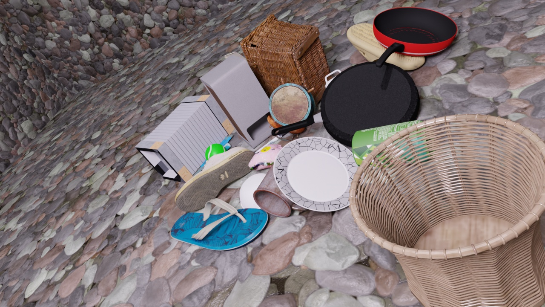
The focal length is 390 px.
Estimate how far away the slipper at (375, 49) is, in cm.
108.9
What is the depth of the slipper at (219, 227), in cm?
91.0
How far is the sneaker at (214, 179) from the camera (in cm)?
104.2
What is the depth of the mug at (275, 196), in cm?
84.9
